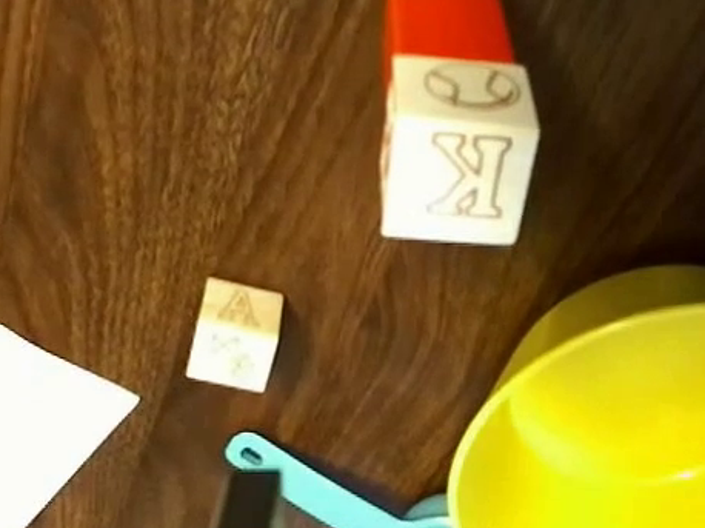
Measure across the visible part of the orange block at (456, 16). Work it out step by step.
Real size ≈ 2.9 cm
Endpoints: (386, 25), (500, 11)
Size in the image = √((500 - 386)² + (25 - 11)²) = 115 px
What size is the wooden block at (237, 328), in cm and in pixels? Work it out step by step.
Real size ≈ 3.9 cm
Endpoints: (226, 384), (247, 287)
Size in the image = √((247 - 226)² + (384 - 287)²) = 99 px
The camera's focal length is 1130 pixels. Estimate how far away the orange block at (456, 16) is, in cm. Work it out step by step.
Distance from the camera = focal length · real size / size in the image = 1130 · 2.9 / 115 = 28.5 cm
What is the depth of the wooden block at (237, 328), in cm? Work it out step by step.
Distance from the camera = focal length · real size / size in the image = 1130 · 3.9 / 99 = 44.5 cm
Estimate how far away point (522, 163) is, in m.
0.238
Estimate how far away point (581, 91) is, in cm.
38.9
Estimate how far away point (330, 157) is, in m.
0.406
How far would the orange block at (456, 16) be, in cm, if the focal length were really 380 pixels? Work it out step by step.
Distance from the camera = focal length · real size / size in the image = 380 · 2.9 / 115 = 9.6 cm
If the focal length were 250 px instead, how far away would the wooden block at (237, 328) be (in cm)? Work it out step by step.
Distance from the camera = focal length · real size / size in the image = 250 · 3.9 / 99 = 9.8 cm
